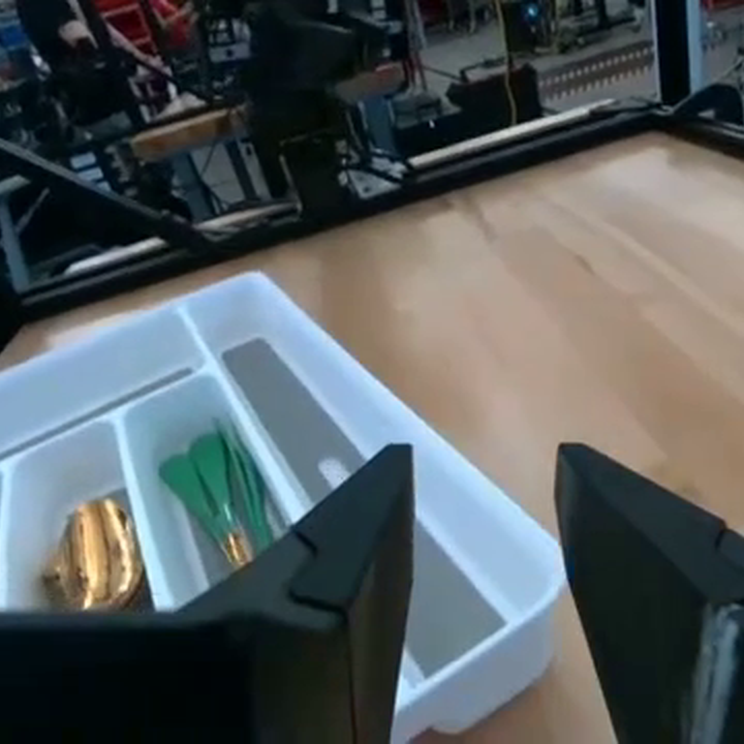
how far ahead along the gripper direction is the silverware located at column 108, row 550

around 15.0 centimeters

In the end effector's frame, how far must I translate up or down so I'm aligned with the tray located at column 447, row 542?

11.4 centimeters down

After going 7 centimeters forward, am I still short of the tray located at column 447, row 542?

yes

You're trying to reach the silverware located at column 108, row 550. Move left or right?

left

